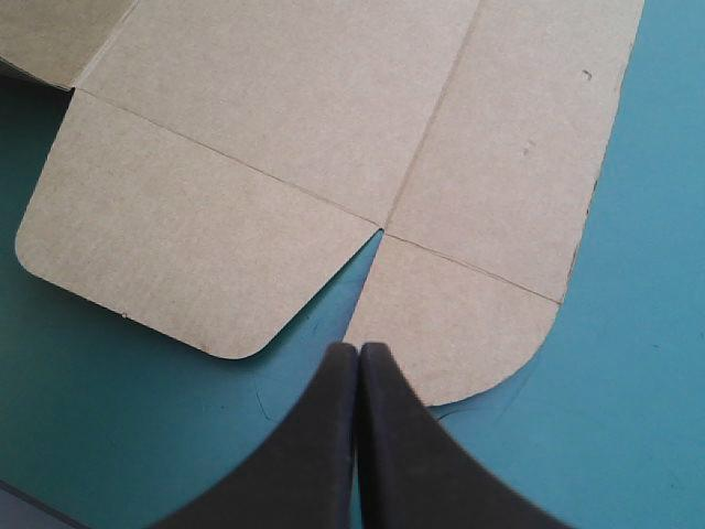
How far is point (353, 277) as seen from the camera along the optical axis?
28.0cm

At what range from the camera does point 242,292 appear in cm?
26.9

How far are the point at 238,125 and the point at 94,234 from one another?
95mm

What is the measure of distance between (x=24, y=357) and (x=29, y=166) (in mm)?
103

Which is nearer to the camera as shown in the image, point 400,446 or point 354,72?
point 400,446

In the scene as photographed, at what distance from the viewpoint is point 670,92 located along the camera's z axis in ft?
1.094

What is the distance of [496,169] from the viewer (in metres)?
0.305

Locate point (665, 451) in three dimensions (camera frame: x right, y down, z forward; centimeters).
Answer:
(14.7, 9.9, 25.7)

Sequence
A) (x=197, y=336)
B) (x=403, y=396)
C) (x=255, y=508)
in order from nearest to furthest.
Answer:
(x=255, y=508) < (x=403, y=396) < (x=197, y=336)

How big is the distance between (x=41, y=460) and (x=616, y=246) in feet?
0.980

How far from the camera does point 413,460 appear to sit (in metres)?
0.075

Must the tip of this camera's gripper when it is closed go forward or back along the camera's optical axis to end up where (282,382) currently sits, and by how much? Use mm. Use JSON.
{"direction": "forward", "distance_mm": 137}

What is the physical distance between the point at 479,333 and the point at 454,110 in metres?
0.131

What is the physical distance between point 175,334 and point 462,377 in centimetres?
13.8

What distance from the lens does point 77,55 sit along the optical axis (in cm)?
31.4

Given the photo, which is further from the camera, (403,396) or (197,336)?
(197,336)

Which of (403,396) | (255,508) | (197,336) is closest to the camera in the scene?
(255,508)

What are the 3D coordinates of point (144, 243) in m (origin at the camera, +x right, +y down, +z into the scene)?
(-0.104, 0.002, 0.275)

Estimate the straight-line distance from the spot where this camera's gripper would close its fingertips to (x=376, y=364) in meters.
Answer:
0.019

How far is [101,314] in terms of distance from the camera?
10.51 inches

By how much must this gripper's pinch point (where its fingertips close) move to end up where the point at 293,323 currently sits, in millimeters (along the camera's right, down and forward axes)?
(-30, 10, 147)

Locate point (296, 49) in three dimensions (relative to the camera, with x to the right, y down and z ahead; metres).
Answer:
(-0.033, -0.114, 0.327)

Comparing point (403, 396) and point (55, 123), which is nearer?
point (403, 396)

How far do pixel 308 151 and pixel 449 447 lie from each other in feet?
0.786

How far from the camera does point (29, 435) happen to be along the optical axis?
24.6 centimetres

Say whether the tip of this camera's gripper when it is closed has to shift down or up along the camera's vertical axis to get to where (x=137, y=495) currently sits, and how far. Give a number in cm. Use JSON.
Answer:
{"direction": "down", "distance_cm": 8.0}

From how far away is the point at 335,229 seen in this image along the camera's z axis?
286mm
